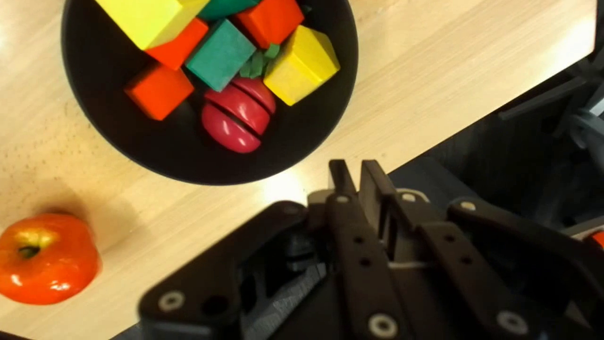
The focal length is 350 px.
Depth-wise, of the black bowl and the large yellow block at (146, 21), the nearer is the large yellow block.
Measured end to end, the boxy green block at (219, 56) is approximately 4 centimetres.
